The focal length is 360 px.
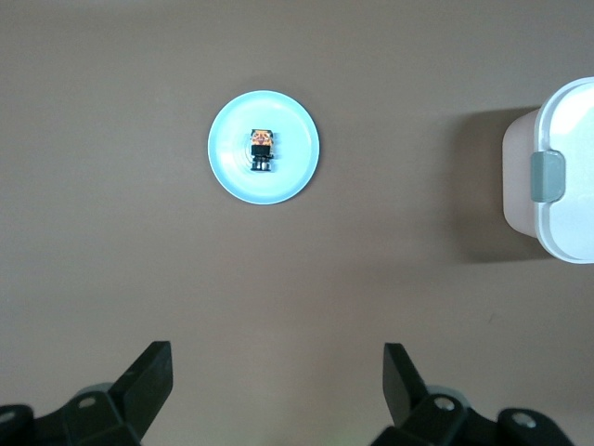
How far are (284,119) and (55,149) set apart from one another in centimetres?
40.5

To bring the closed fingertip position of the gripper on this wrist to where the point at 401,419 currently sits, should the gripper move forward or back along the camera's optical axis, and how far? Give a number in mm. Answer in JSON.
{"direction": "back", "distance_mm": 47}

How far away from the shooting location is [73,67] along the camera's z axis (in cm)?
60.6

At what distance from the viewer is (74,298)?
65.3cm

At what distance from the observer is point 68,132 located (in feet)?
2.030

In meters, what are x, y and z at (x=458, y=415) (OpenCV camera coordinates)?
(0.044, 0.052, 0.099)

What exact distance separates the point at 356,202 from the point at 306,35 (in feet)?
0.942

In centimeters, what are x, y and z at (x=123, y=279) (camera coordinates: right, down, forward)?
(-31.8, 9.4, 64.6)

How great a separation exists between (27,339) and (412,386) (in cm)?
78.9

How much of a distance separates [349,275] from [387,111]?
0.942ft

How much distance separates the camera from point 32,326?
0.662 m

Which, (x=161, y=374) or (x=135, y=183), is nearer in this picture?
(x=161, y=374)

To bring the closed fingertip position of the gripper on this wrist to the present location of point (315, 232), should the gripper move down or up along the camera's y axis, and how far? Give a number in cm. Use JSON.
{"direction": "up", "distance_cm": 5.2}

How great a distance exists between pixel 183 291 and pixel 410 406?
0.588 m

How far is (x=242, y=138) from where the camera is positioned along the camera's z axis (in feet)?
1.984

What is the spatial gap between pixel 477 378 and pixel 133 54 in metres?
0.829

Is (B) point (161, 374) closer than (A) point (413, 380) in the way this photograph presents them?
No

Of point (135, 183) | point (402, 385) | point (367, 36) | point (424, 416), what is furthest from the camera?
point (135, 183)

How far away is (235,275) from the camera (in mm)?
639

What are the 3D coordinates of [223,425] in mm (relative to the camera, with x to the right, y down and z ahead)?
(-145, 373, 673)

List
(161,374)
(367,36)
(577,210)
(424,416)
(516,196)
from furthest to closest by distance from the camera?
(367,36) > (516,196) > (577,210) > (161,374) > (424,416)

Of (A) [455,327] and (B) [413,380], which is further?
(A) [455,327]

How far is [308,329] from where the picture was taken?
0.647 meters

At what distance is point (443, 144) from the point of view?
0.603 m

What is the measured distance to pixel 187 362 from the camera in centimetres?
66.1

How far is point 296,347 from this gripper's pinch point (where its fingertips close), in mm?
512

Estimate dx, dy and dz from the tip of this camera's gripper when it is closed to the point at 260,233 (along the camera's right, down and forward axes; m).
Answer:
(-0.059, -0.051, 0.466)
